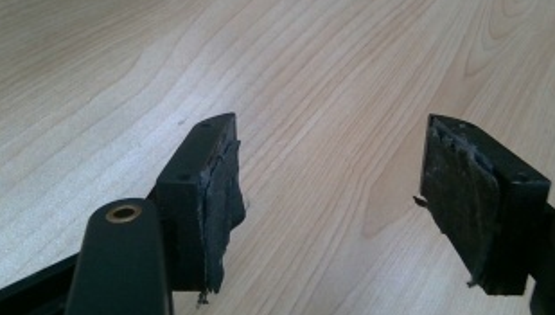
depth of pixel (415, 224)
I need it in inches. It's roughly 7.5 in from the lens.
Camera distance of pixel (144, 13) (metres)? Looks like 0.181 m.
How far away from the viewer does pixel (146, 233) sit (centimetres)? Roughly 6.6 cm from the viewpoint.
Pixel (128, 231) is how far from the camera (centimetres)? That's 6.7 cm.
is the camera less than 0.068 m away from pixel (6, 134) no
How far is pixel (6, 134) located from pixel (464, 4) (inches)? Close to 10.6 in.
